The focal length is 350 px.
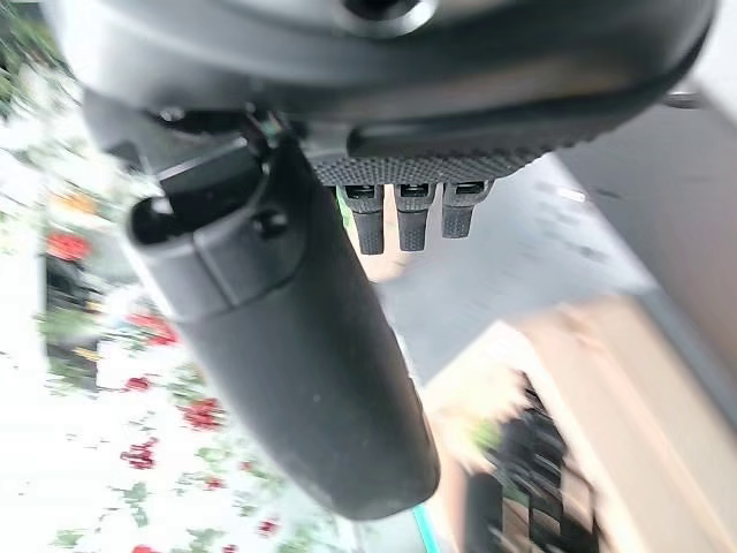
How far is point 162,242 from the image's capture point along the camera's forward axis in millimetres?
54

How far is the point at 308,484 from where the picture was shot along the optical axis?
82 millimetres

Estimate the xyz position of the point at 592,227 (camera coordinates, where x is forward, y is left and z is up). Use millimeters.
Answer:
(347, -225, 61)

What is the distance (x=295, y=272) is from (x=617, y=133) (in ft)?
1.777

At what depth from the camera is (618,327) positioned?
0.318 meters

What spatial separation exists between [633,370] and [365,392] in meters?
0.322

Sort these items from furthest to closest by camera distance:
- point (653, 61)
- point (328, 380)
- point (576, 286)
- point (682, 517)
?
point (576, 286)
point (682, 517)
point (328, 380)
point (653, 61)

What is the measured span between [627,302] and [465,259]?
0.239 metres

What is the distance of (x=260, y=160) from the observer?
54 millimetres

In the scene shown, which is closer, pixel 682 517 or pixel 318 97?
pixel 318 97

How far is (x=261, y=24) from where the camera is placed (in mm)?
40

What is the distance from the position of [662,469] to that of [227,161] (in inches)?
13.83

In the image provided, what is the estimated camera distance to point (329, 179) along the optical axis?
86 mm

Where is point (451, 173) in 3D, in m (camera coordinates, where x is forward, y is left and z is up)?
(0.084, -0.020, 0.028)

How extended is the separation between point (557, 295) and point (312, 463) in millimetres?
399

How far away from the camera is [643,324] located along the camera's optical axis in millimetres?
318

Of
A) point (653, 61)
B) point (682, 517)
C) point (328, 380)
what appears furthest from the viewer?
point (682, 517)

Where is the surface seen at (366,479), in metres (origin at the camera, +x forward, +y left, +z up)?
(0.084, 0.000, -0.046)

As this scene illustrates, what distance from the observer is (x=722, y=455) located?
263mm

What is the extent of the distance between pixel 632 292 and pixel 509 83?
36.1 cm

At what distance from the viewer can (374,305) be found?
7.6cm

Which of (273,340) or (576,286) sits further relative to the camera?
(576,286)

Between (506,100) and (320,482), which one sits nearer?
(506,100)
